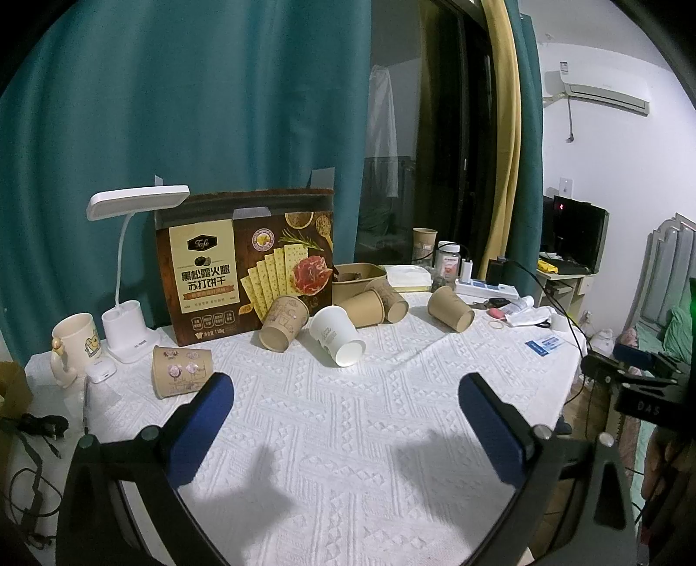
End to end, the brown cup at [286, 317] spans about 104 mm.
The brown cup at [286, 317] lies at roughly 435 mm from the camera.
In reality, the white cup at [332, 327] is 58 mm wide.
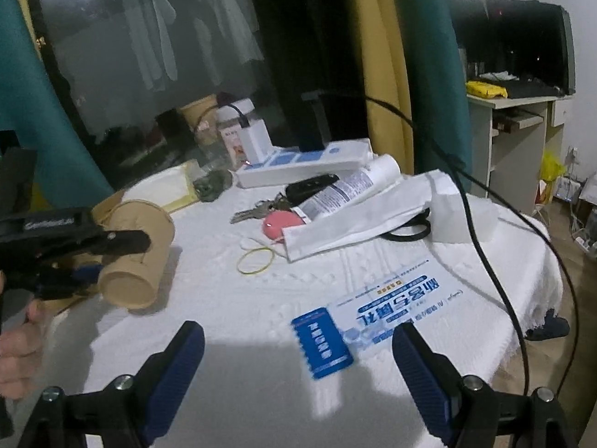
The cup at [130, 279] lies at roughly 206 mm from the camera.
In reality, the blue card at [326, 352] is 27 mm wide.
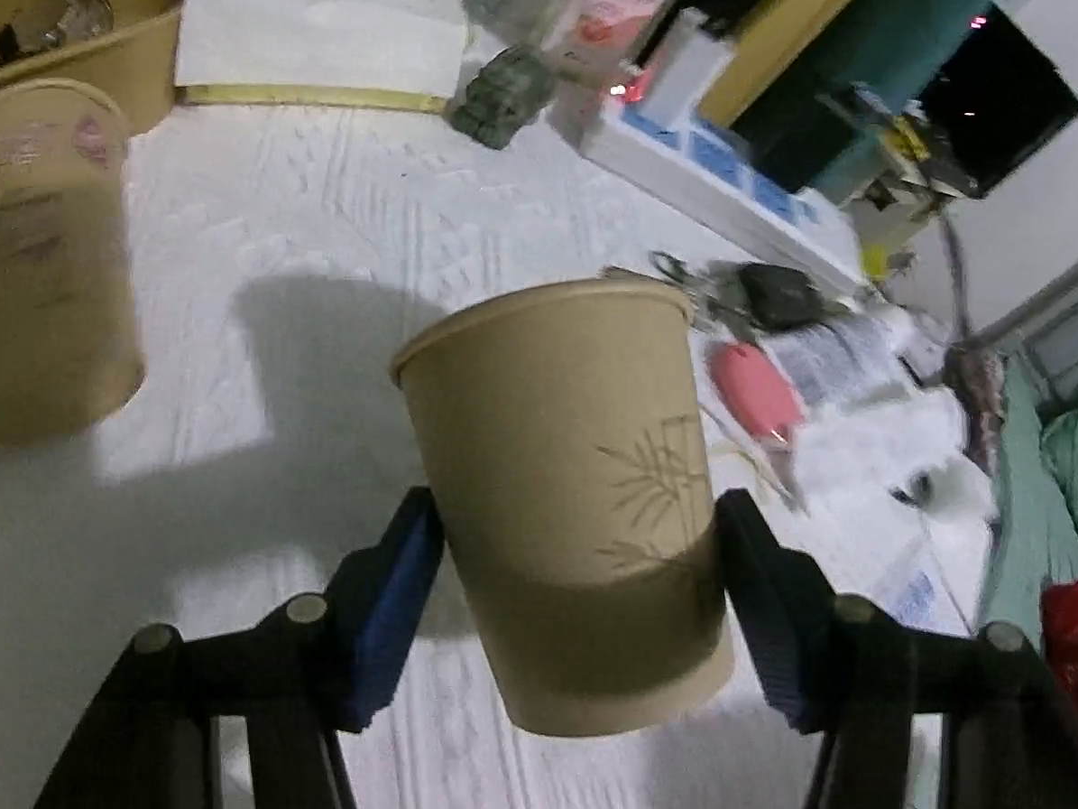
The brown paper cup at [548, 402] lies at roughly 99 mm from the camera.
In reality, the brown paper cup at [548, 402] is 54 mm wide.
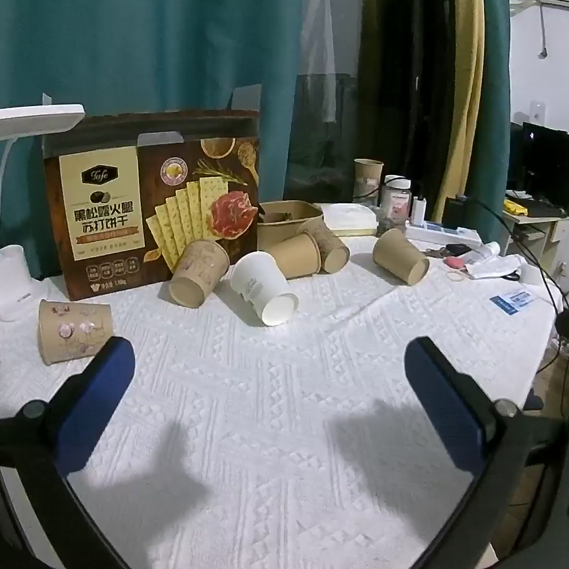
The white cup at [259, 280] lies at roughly 402 mm from the camera.
